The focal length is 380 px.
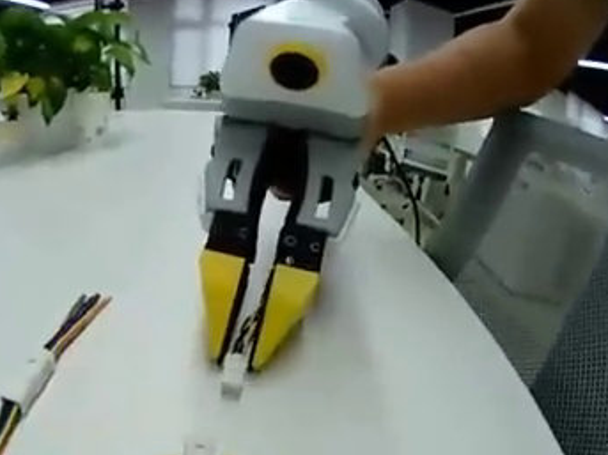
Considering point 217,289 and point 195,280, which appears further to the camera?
point 195,280

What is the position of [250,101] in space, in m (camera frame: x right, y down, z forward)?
(-0.024, -0.065, 0.185)

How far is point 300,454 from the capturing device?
0.12 metres

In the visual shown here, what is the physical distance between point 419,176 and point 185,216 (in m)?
3.22

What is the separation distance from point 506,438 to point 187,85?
538.9cm

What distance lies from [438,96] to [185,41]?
210.27 inches

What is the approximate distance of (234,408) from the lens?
13.7cm

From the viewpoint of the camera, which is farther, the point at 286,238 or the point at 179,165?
the point at 179,165

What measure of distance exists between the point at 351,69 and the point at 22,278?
0.23 m

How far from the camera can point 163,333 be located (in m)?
0.17

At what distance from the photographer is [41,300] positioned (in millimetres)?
175

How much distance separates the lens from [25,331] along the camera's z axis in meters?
0.15

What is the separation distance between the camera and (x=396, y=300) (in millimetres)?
252

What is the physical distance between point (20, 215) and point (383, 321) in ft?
1.11

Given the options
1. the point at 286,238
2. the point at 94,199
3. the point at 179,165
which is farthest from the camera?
the point at 179,165

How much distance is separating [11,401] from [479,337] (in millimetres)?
266

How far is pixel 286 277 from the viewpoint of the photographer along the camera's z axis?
16.3 cm

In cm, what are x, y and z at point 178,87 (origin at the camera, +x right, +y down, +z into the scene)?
(-163.9, -202.1, 481.5)

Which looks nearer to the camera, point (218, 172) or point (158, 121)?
point (218, 172)

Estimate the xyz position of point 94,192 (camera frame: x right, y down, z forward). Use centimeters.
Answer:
(-23.2, -4.7, 37.6)

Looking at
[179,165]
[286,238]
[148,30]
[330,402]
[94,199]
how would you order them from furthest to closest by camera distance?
1. [148,30]
2. [179,165]
3. [94,199]
4. [286,238]
5. [330,402]

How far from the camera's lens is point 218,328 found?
15.3cm

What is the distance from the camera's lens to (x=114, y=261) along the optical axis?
9.22 inches
